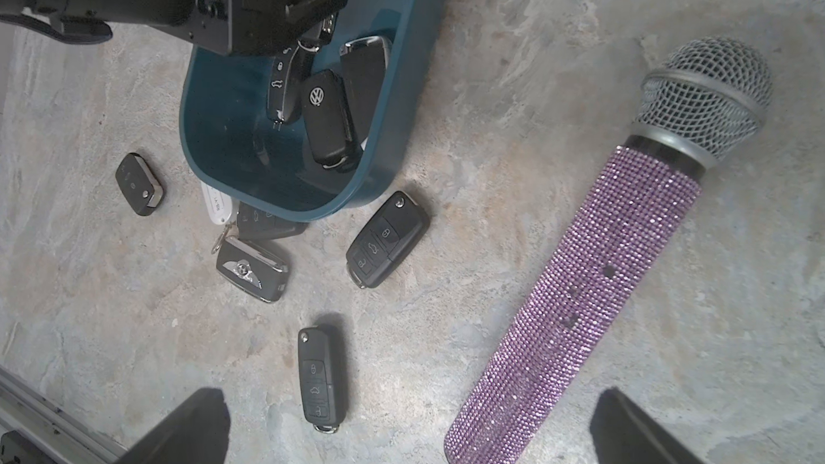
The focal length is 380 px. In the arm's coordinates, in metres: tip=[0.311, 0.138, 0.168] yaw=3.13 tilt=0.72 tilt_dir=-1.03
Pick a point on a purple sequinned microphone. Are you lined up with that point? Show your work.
Purple sequinned microphone: pixel (706, 94)
Going straight down, the gripper lands at: (516, 305)
Gap right in the picture ~ 0.091 m
Gap up in the picture ~ 0.095 m
Picture right, in the arm's axes = (cos(yaw), sin(yaw)) = (cos(3.13), sin(3.13)) = (-1.000, 0.012)
Picture up, in the arm's axes = (-sin(yaw), cos(yaw)) = (-0.012, -1.000)
Move = gap right * picture right + gap up * picture up = 0.091 * (-1.000, 0.012) + 0.095 * (-0.012, -1.000) = (-0.092, -0.094) m
Goal = tip + move = (0.311, 0.138) + (-0.092, -0.094) = (0.219, 0.044) m
Length of the move = sqrt((-0.092)**2 + (-0.094)**2) = 0.132 m
Lined up (within 0.02 m)? 0.132 >= 0.02, so no
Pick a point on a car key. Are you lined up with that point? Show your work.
Car key: pixel (385, 241)
Going straight down, the gripper lands at: (516, 305)
Gap right in the picture ~ -0.082 m
Gap up in the picture ~ 0.036 m
Picture right, in the arm's axes = (cos(yaw), sin(yaw)) = (cos(3.13), sin(3.13)) = (-1.000, 0.012)
Picture up, in the arm's axes = (-sin(yaw), cos(yaw)) = (-0.012, -1.000)
Move = gap right * picture right + gap up * picture up = -0.082 * (-1.000, 0.012) + 0.036 * (-0.012, -1.000) = (0.082, -0.037) m
Goal = tip + move = (0.311, 0.138) + (0.082, -0.037) = (0.393, 0.101) m
Length of the move = sqrt(0.082**2 + (-0.037)**2) = 0.090 m
Lined up (within 0.02 m)? 0.090 >= 0.02, so no
